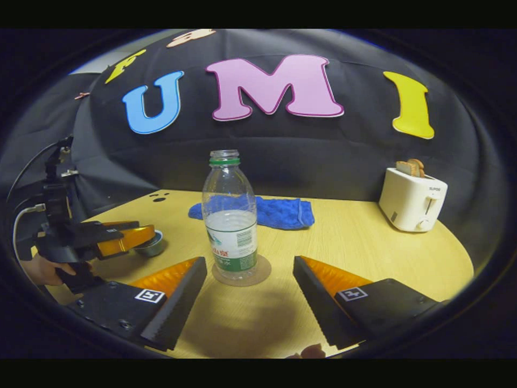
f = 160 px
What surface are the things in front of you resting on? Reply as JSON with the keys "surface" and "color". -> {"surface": "table", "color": "light wood"}
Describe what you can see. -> A clear plastic bottle stands on a light wooden table between two gripper fingers, with a blue cloth behind it, a white toaster to the right, and colorful letters on a black backdrop.
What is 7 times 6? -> 42
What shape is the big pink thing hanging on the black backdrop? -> The letter M
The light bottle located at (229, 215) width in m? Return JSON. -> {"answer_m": 0.064}
